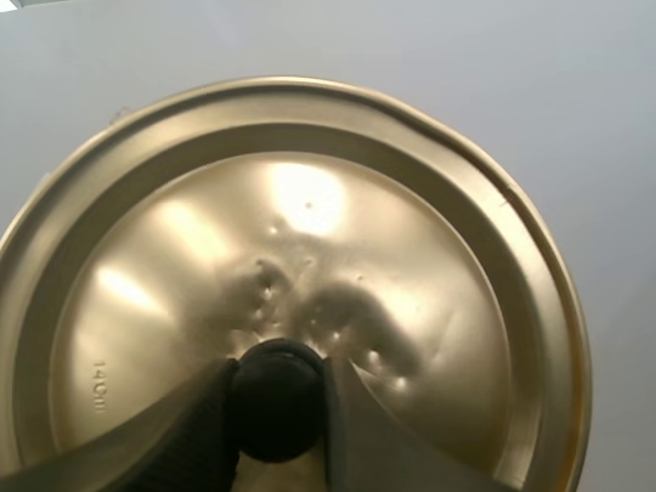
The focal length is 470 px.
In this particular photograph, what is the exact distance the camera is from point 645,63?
462mm

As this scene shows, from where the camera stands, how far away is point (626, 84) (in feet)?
1.509

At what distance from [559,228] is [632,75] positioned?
16.5cm

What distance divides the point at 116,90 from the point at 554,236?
41.0 cm

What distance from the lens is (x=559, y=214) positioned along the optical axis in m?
0.464

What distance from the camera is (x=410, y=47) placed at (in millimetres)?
392

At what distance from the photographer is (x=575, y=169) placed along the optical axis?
1.513ft

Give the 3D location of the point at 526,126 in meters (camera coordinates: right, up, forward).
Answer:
(0.184, 0.111, 0.439)

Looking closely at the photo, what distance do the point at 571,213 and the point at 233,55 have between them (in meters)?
0.350

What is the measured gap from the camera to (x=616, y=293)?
0.494 metres

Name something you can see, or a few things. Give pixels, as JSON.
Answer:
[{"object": "round golden metal lid", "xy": [299, 238]}]

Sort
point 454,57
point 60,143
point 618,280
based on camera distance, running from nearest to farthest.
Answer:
point 60,143 < point 454,57 < point 618,280

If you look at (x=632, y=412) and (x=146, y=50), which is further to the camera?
(x=632, y=412)

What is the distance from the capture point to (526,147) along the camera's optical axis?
0.443 metres

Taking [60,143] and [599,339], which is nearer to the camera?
[60,143]

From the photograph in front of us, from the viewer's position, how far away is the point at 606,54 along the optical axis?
44.8 cm

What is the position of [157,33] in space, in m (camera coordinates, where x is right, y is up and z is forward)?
(-0.121, 0.151, 0.339)

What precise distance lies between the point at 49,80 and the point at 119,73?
0.046 m
